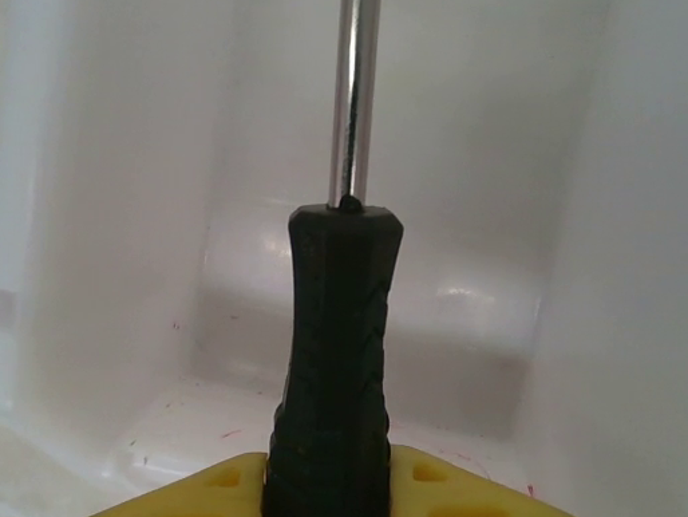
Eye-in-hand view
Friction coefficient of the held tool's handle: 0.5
**Question:** Which one is less deep in the scene, the spot at x=332, y=304 or the spot at x=544, y=79? Answer in a sentence.
**Answer:** Comparing the spot at x=332, y=304 with the spot at x=544, y=79, the nearer to the camera is the spot at x=332, y=304.

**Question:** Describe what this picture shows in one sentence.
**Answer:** A gripper with yellow fingers holds a screwdriver with a dark handle and a shiny metal shaft over a white container with a few small red marks in it.

**Question:** Give me the direct distance from the screwdriver at pixel x=332, y=342 to the spot at x=597, y=78. Round it. Answer in a sentence.
**Answer:** A string stretched from the screwdriver at pixel x=332, y=342 to the spot at x=597, y=78 would measure 12 centimetres.

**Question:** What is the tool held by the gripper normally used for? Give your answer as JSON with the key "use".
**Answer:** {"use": "turning screws to tighten or loosen them"}

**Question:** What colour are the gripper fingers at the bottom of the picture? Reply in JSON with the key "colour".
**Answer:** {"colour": "yellow"}

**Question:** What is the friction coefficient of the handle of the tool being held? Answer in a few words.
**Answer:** It is 0.5

